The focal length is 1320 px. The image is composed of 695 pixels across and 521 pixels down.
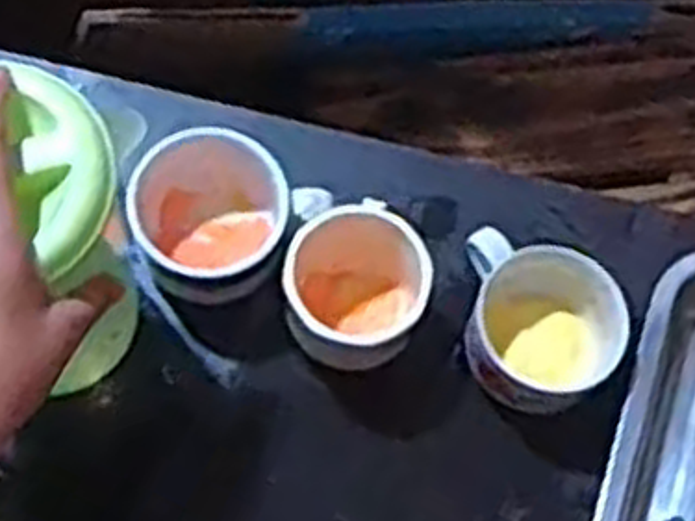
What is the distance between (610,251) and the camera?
31.18 inches

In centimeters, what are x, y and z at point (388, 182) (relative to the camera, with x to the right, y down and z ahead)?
(2.5, -4.7, 80.4)

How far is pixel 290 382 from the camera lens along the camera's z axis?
0.749 m

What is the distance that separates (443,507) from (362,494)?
0.046 m

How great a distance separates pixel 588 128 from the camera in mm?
984

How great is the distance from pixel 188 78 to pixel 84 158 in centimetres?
34.0

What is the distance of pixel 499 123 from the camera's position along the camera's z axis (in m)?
0.977

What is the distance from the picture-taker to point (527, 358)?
2.415 ft

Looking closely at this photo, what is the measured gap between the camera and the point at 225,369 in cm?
76.2

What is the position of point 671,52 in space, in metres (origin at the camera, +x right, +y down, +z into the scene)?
(0.235, -0.150, 0.955)

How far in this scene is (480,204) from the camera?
80.3 centimetres

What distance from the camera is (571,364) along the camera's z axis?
740mm

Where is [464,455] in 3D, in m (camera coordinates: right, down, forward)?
(0.066, 0.110, 0.744)

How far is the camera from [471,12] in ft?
2.995
